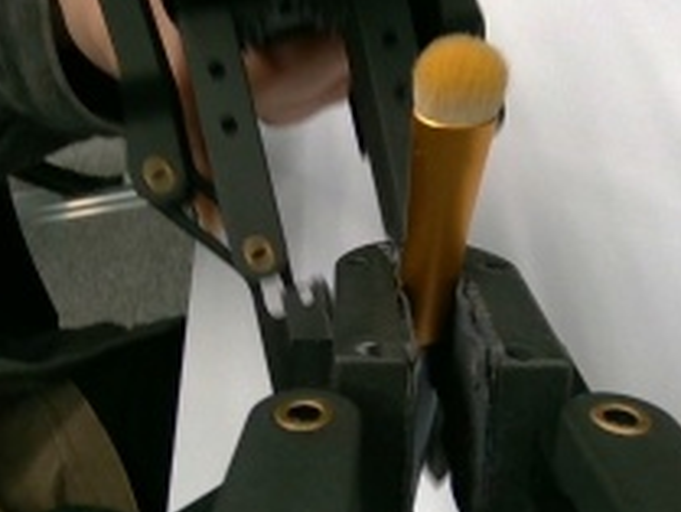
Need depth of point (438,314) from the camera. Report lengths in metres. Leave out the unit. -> 0.10
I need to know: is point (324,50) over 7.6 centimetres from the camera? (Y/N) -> Y
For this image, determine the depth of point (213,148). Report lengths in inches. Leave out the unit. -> 5
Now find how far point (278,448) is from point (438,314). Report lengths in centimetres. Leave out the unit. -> 4
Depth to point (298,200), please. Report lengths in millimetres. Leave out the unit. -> 314
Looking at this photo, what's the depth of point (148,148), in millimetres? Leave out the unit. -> 137
